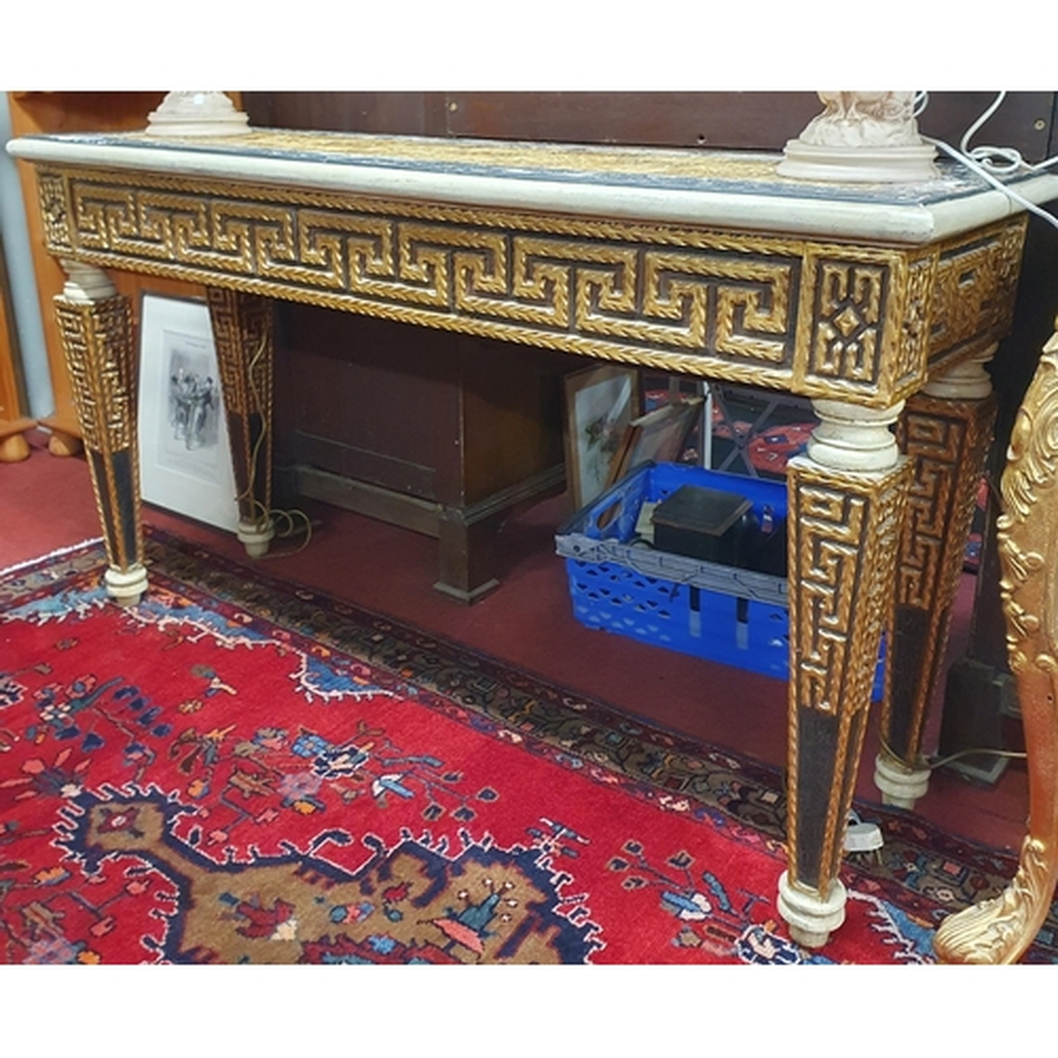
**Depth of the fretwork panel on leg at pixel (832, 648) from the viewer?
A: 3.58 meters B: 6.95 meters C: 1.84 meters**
C

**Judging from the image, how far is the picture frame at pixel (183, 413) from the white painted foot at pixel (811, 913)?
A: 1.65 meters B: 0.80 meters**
A

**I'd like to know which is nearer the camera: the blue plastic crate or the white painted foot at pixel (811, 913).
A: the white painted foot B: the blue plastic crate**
A

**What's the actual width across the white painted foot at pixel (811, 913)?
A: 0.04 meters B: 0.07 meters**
B

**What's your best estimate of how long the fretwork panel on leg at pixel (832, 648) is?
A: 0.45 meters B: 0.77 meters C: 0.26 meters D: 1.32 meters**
A

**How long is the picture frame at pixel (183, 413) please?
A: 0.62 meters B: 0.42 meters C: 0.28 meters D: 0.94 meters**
B

